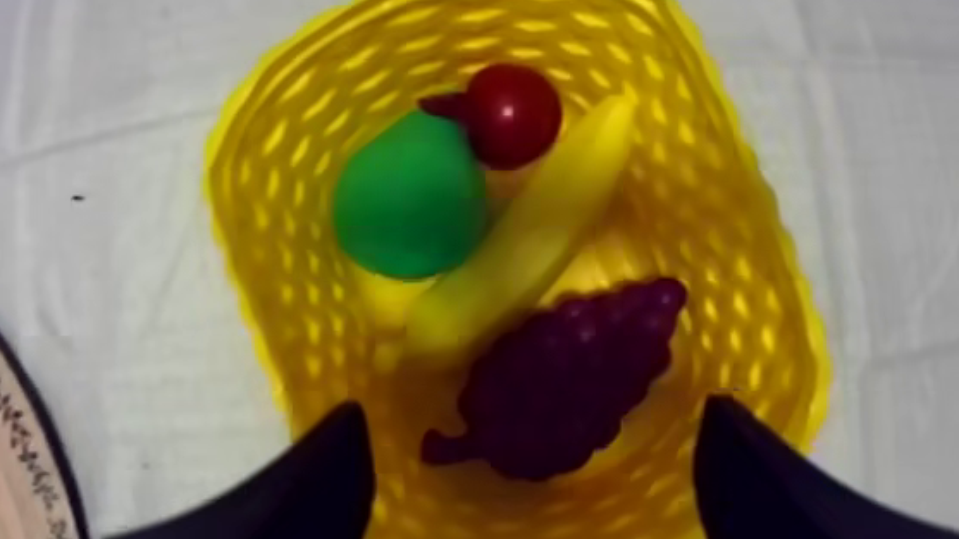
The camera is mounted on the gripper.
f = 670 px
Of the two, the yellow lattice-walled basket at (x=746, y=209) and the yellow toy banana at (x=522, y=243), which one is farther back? the yellow toy banana
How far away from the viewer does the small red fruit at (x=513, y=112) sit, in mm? 278 millimetres
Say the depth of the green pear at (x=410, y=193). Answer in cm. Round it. 26 centimetres
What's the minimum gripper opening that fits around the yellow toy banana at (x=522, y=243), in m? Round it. 0.04 metres
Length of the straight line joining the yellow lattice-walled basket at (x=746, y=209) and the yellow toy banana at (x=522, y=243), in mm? 95 millimetres
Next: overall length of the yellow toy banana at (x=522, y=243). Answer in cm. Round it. 13 centimetres
